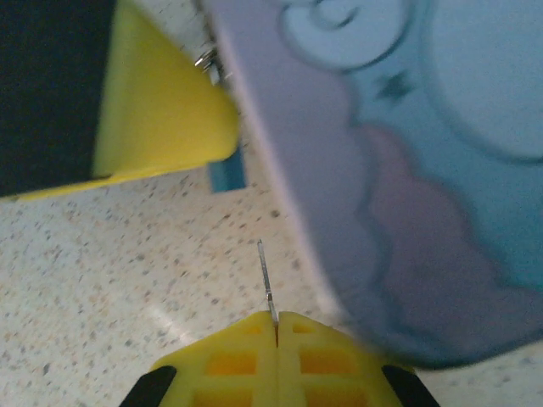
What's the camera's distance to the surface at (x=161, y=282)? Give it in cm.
Approximately 15.6 cm.

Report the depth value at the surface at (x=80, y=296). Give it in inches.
Approximately 6.6 in.

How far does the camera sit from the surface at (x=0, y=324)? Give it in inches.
Approximately 7.0 in.

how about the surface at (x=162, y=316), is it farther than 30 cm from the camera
No.

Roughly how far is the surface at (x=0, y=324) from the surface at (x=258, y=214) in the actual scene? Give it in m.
Approximately 0.156 m.

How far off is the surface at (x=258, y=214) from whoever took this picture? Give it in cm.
Approximately 15.0 cm.

